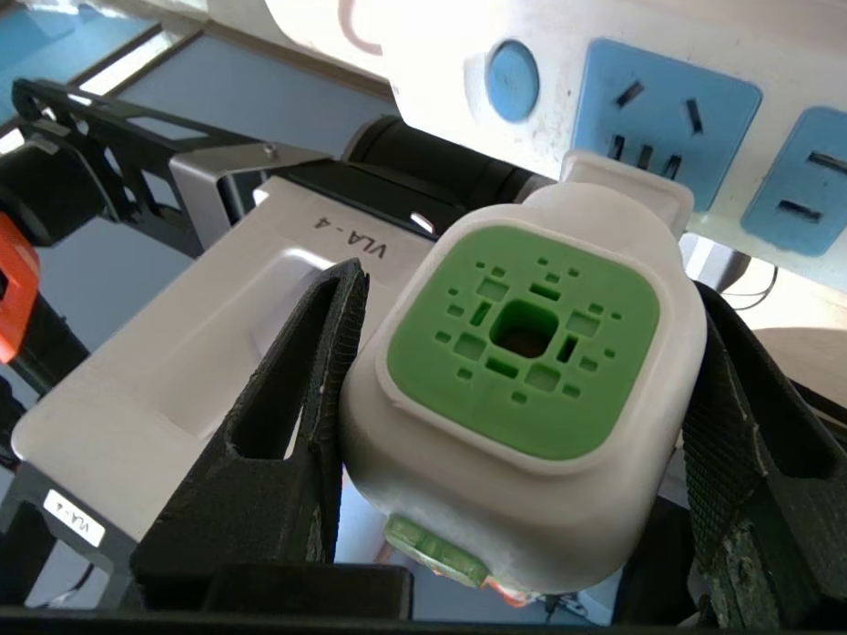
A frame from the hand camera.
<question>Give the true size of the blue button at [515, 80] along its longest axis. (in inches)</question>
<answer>0.8</answer>
